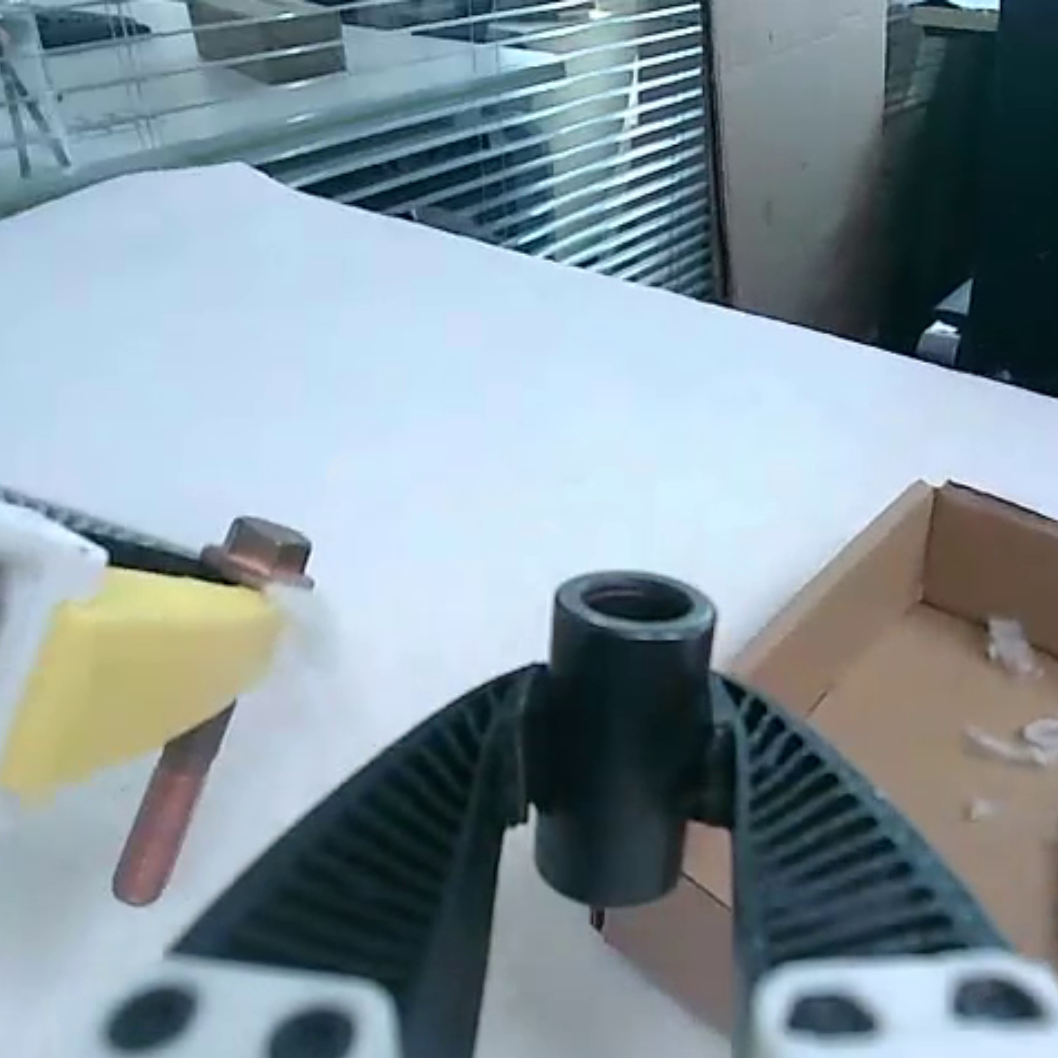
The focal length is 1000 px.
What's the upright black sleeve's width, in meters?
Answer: Around 0.020 metres across.
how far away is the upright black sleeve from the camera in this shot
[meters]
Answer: It's about 0.119 metres away.
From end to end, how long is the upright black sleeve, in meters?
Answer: 0.044 metres or so.
